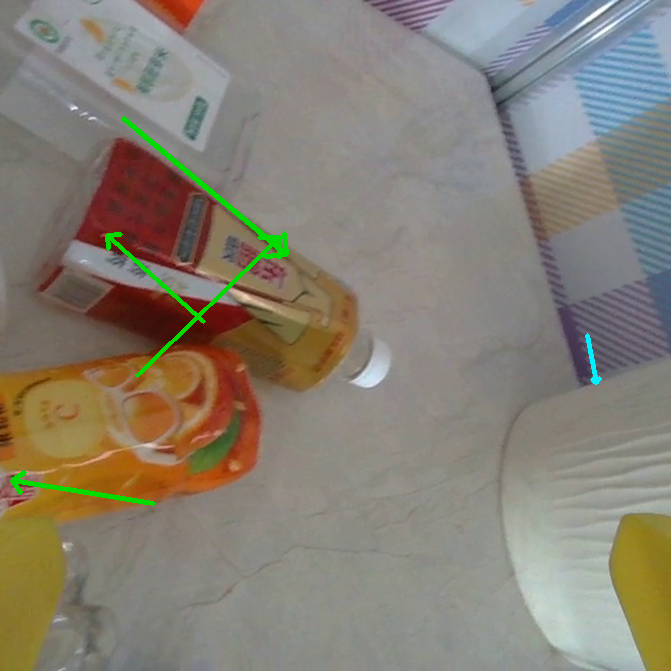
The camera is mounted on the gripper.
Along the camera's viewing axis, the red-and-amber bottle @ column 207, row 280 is 22.6 cm out.
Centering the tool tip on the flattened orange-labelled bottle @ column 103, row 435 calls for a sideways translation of 7.7 cm to the left.
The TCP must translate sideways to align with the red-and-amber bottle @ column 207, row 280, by 5.2 cm to the left.
